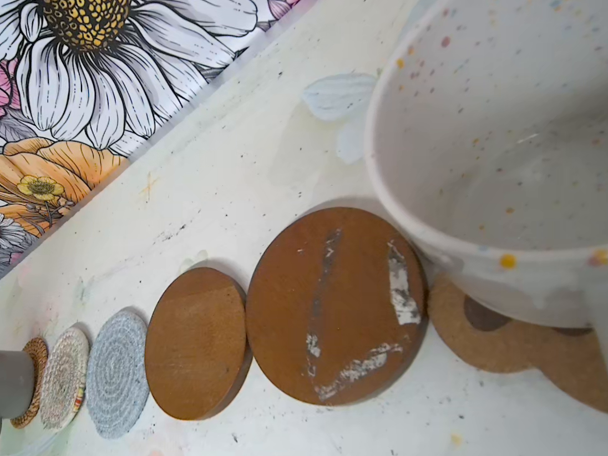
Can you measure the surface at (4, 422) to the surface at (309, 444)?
Somewhere around 0.470 m.
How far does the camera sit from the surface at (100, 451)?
0.290 m.
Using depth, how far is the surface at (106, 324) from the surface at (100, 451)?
It's about 0.112 m.
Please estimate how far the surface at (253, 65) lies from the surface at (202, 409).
I'd say 0.280 m.
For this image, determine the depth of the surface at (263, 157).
0.309 m, roughly.
